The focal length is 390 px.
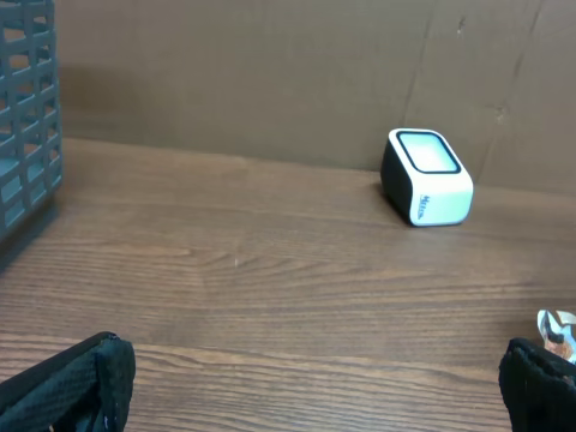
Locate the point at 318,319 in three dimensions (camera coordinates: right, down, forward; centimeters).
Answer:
(2.7, 9.0, 33.5)

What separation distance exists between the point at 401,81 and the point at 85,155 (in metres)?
0.462

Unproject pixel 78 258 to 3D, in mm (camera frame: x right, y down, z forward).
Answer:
(-195, 40, 376)

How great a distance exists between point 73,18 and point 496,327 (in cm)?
64.4

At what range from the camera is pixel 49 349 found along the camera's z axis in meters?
0.287

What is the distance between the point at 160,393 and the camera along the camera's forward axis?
10.43 inches

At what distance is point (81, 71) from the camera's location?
0.585 m

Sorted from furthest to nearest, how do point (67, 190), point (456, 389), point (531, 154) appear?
point (531, 154) > point (67, 190) > point (456, 389)

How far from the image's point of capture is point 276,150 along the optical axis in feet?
2.043

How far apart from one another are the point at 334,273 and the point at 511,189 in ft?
1.341

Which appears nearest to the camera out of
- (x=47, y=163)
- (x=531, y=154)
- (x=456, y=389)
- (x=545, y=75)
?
(x=456, y=389)

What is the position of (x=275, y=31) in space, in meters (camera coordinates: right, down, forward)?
(-0.016, -0.253, 0.537)

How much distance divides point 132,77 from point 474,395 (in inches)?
22.90

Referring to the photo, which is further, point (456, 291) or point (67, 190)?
point (67, 190)

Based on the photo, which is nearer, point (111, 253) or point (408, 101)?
point (111, 253)

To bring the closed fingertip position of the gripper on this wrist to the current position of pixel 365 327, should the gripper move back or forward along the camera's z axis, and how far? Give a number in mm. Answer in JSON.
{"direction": "forward", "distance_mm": 238}

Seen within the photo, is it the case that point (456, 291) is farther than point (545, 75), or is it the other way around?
point (545, 75)

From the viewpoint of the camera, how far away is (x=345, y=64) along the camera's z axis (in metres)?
0.550

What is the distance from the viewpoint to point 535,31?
1.669 feet

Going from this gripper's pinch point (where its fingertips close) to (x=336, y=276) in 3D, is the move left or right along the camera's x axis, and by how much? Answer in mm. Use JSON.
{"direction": "right", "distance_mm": 44}

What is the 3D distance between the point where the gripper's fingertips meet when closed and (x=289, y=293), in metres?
0.268

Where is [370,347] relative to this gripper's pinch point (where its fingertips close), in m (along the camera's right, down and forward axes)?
(0.062, 0.073, 0.218)

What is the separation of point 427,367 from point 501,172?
437 mm

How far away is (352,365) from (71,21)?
1.890 ft

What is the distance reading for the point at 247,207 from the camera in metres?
0.488

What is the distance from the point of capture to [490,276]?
410 millimetres

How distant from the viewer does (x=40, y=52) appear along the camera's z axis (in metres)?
0.340
